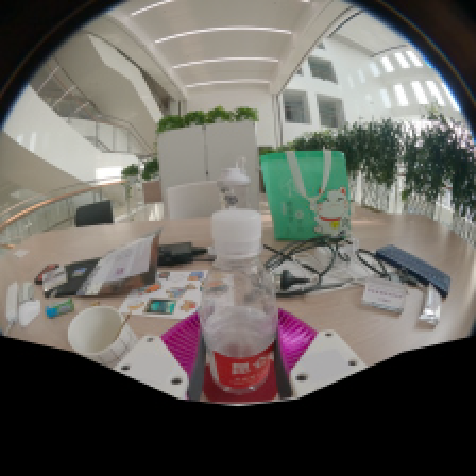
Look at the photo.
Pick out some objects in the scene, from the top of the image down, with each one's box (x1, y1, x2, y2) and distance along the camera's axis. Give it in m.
green plant: [234, 106, 259, 121], 2.401 m
green plant: [206, 106, 234, 123], 2.387 m
green plant: [183, 110, 206, 125], 2.394 m
green plant: [157, 115, 185, 134], 2.355 m
green tote bag: [259, 151, 351, 240], 0.462 m
green plant: [142, 157, 159, 181], 2.669 m
green plant: [121, 164, 140, 198], 2.583 m
white chair: [166, 181, 221, 219], 0.910 m
black chair: [74, 200, 115, 227], 1.179 m
black power adapter: [157, 242, 206, 266], 0.430 m
black cable: [355, 249, 391, 278], 0.300 m
sticker sheet: [119, 270, 206, 319], 0.314 m
white name card: [361, 278, 406, 312], 0.242 m

